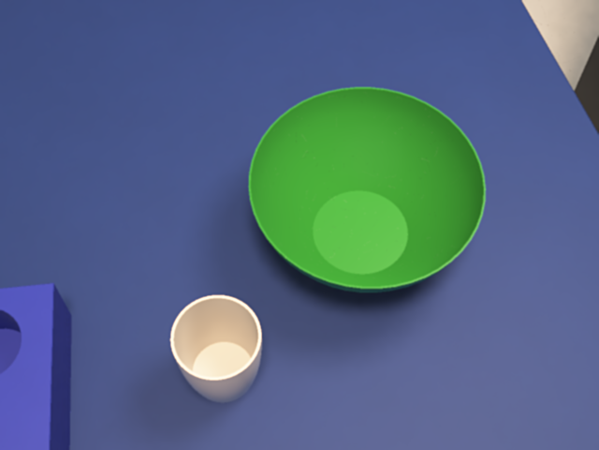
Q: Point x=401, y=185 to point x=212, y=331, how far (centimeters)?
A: 18 cm.
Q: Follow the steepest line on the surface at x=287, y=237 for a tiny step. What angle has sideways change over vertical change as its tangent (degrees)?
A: 36°.
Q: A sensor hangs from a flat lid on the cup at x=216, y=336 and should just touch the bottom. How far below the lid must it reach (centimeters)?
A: 6 cm.
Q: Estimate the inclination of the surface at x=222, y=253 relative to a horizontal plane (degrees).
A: 0°.
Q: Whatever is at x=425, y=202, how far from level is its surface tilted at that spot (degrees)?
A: 50°.
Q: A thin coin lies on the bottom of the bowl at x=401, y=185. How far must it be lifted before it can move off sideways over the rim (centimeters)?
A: 7 cm.
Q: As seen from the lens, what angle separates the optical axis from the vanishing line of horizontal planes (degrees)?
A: 61°.
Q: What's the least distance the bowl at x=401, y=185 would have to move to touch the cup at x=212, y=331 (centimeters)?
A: 4 cm.
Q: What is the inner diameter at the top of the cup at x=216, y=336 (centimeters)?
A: 5 cm.
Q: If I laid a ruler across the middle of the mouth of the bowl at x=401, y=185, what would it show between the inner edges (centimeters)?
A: 15 cm.
